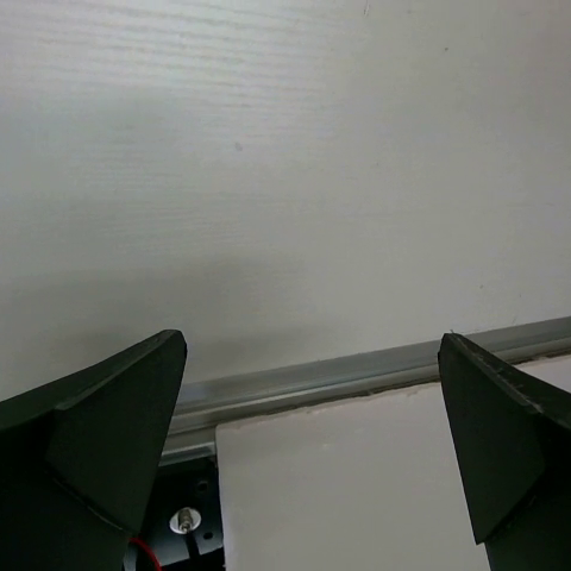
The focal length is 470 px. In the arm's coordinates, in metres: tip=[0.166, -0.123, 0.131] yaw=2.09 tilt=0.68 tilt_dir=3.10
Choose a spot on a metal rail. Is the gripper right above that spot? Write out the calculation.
Metal rail: pixel (209, 403)
Where the gripper would land: (230, 255)
Error right in the picture ~ -0.018 m
Error up in the picture ~ -0.091 m
Picture right, in the arm's axes = (cos(yaw), sin(yaw)) = (cos(2.09), sin(2.09)) = (-0.496, 0.868)
Picture up, in the arm's axes = (-sin(yaw), cos(yaw)) = (-0.868, -0.496)
Move = error right * picture right + error up * picture up = -0.018 * (-0.496, 0.868) + (-0.091) * (-0.868, -0.496) = (0.088, 0.030) m
Target = tip + move = (0.166, -0.123) + (0.088, 0.030) = (0.254, -0.093) m
Length of the move = sqrt(0.088**2 + 0.030**2) = 0.093 m
Lined up (within 0.02 m)? 0.093 >= 0.02, so no
